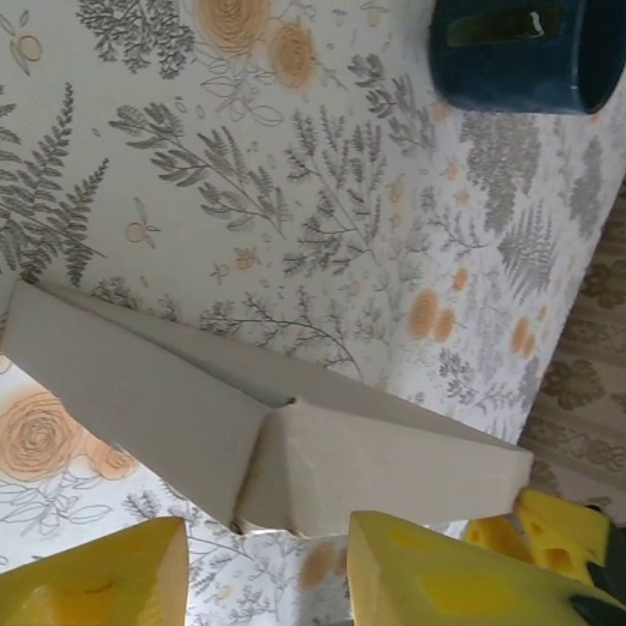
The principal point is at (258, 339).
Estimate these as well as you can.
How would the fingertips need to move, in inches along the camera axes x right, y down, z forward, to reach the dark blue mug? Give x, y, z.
[5.2, -7.4, 8.0]

